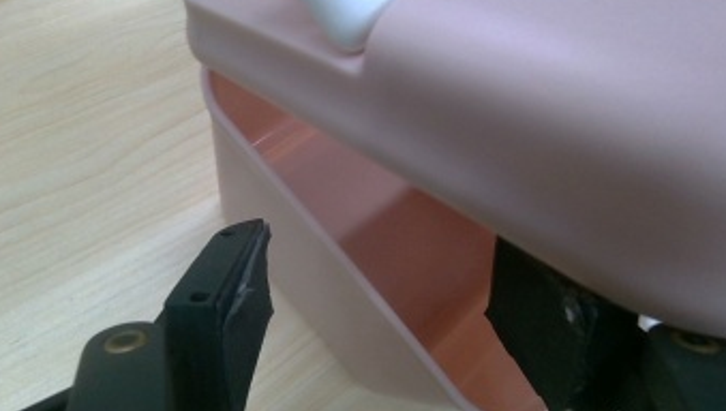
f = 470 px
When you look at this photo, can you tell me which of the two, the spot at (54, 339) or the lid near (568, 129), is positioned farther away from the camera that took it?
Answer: the spot at (54, 339)
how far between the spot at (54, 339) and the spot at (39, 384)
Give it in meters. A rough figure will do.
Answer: 0.02 m
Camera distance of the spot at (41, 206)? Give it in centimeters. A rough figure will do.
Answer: 23 cm
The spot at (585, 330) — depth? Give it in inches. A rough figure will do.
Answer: 3 in
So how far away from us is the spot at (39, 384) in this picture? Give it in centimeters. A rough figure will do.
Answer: 20 cm
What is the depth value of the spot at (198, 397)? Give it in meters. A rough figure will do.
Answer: 0.07 m
